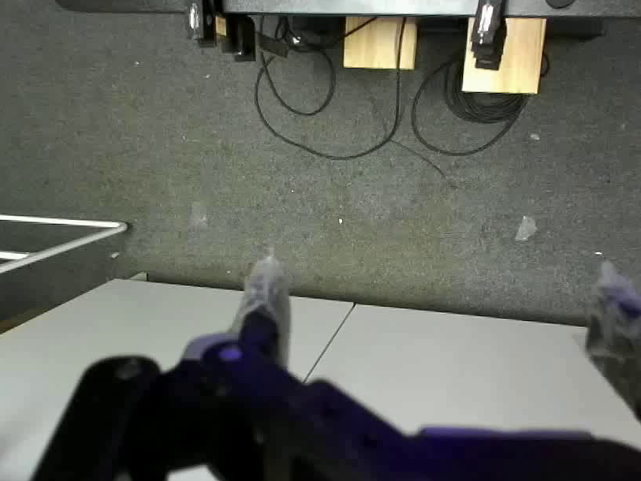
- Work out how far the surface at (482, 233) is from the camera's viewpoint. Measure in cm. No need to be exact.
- 132 centimeters.
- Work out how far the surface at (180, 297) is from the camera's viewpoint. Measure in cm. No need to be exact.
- 147 centimeters.
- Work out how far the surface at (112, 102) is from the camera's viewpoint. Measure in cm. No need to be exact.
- 151 centimeters.
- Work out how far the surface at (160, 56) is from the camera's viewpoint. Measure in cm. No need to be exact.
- 145 centimeters.
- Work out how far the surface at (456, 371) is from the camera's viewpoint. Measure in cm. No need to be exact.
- 103 centimeters.
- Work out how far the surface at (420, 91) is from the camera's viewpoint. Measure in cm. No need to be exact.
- 130 centimeters.
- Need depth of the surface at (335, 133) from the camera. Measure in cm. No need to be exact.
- 137 centimeters.
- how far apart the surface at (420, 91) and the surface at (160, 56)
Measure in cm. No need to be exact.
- 65 centimeters.
